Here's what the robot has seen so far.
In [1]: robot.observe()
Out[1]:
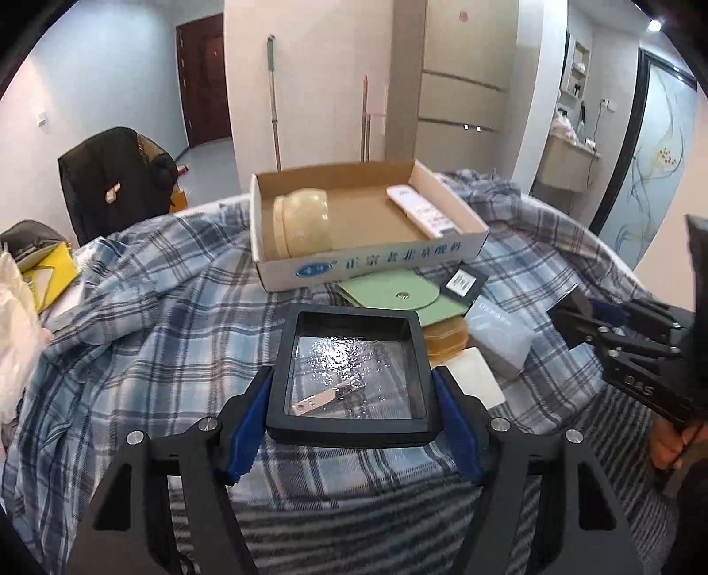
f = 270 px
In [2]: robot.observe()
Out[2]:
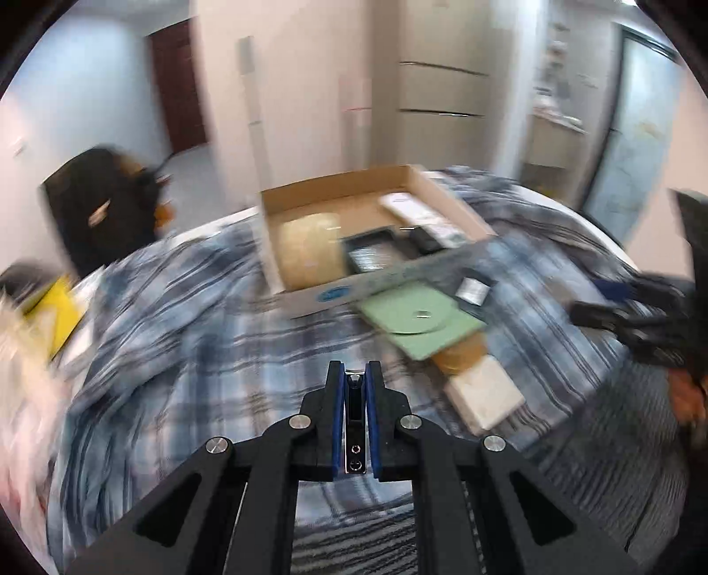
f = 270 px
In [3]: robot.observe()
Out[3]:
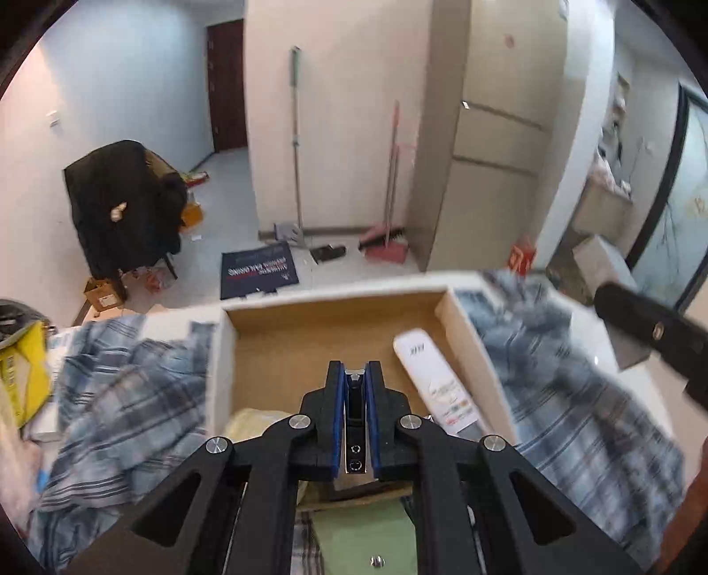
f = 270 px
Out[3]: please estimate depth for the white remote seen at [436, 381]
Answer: 23.8 cm.
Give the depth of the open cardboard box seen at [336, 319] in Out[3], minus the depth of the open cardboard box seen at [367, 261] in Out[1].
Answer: 4.1 cm.
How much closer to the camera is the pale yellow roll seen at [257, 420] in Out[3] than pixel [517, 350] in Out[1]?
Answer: 3.0 cm.
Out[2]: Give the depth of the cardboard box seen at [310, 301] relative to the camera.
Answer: 23.6 cm.
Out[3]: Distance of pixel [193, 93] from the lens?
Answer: 228.5 cm.
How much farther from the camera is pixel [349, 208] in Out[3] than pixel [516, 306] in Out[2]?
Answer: 134.8 cm.
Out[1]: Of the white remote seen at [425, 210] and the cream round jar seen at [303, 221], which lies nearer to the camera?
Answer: The cream round jar.
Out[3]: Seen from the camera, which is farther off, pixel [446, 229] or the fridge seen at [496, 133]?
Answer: Pixel [446, 229].
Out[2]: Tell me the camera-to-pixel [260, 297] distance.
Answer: 26.5 cm.
